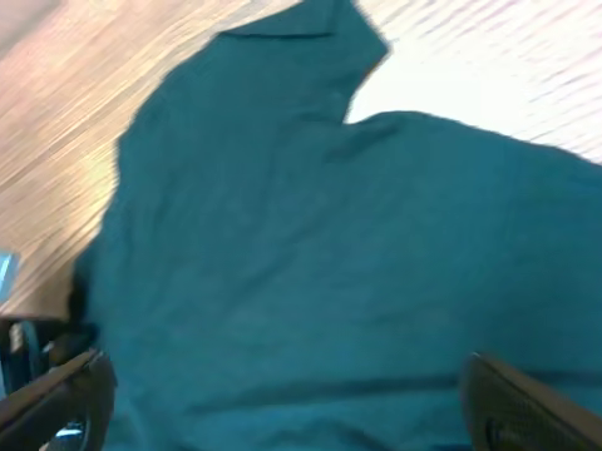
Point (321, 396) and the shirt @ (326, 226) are 141 millimetres apart.
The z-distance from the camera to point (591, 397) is 283 millimetres.
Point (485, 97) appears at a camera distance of 320 millimetres.
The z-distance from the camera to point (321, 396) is 336 millimetres.
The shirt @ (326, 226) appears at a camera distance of 349 millimetres.
